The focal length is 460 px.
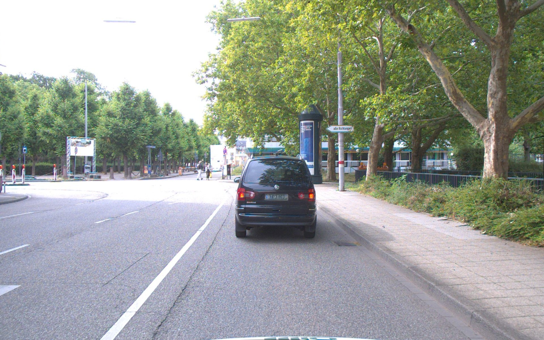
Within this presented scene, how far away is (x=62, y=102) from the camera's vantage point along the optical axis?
161 ft

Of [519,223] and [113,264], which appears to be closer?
[113,264]

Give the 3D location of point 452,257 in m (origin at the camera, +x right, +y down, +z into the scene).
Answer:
(2.73, 1.33, 7.08)

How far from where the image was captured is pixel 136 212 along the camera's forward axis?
14274mm

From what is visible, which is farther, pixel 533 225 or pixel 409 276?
pixel 533 225

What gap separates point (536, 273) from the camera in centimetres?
598

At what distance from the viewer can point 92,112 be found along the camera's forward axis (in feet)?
183

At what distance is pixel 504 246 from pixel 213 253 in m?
5.04

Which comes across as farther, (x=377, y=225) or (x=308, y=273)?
(x=377, y=225)

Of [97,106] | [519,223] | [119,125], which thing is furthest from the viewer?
[97,106]

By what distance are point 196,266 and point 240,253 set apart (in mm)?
1318

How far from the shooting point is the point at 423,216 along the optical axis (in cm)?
1210

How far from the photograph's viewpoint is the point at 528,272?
6.01 meters

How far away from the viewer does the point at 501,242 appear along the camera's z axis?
8156 mm

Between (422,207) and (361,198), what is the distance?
4805 mm

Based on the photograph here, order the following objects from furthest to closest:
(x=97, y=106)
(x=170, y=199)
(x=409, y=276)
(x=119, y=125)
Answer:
1. (x=97, y=106)
2. (x=119, y=125)
3. (x=170, y=199)
4. (x=409, y=276)

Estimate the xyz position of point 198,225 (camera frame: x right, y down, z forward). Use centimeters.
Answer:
(-199, 141, 1161)

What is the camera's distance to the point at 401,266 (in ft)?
22.7

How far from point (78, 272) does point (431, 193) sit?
9451 mm

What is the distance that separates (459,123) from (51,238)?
20911 millimetres

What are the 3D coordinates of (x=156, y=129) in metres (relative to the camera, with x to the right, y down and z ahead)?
(-14.27, -4.22, 54.42)

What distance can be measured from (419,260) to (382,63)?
15.7m

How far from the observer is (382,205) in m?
15.4
